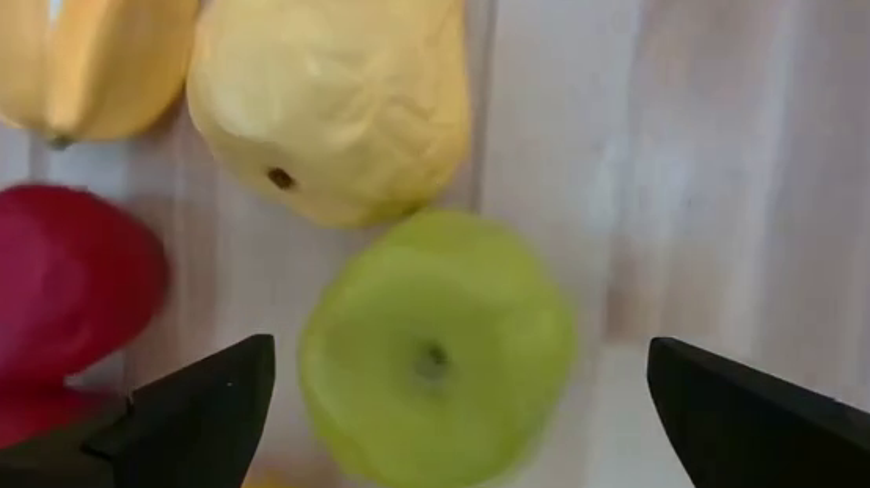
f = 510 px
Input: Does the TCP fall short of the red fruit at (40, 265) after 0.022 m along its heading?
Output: Yes
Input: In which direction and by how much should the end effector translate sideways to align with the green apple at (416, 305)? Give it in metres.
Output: 0.01 m left
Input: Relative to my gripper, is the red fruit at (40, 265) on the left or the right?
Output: Left
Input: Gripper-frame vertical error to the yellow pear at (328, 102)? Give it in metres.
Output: 0.05 m up
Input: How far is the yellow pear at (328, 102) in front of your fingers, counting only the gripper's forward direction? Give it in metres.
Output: ~0.02 m
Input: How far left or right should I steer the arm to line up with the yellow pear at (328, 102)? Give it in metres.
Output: 0.03 m left
